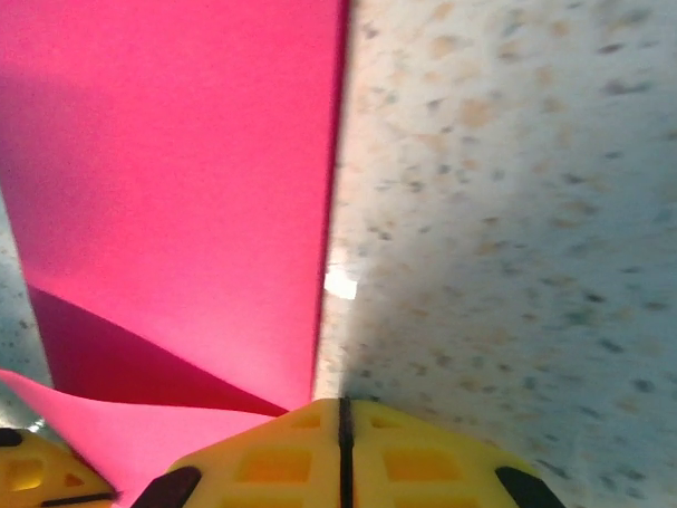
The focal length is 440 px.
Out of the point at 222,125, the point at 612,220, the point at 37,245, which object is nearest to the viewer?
the point at 612,220

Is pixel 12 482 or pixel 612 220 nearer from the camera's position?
pixel 612 220

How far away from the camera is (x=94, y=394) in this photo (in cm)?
13.9

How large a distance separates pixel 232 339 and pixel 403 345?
0.140 ft

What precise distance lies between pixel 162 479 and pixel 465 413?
0.053 meters

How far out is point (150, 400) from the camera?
12.4 centimetres

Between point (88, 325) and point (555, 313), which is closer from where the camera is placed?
point (555, 313)

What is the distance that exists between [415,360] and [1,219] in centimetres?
12.7

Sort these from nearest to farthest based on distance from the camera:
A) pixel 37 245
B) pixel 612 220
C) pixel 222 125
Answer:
pixel 612 220, pixel 222 125, pixel 37 245

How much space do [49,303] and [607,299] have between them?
14.6cm

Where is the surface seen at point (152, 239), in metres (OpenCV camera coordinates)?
(-0.044, -0.003, 0.103)

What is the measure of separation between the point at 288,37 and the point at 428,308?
0.169 ft

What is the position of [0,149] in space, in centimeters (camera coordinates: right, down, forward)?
(-9.1, -2.8, 11.7)

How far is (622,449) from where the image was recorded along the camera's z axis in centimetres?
7.0

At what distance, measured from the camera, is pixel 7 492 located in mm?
132

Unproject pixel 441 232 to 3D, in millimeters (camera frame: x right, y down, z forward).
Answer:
(17, -3, 71)

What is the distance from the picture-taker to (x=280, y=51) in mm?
74

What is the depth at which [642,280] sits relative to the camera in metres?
0.061

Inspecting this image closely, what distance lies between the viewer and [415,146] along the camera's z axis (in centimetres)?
6.9

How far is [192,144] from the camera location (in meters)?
0.089

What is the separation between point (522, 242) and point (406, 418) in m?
0.038

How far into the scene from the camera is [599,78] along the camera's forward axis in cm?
5.6

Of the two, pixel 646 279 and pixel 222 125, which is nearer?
pixel 646 279
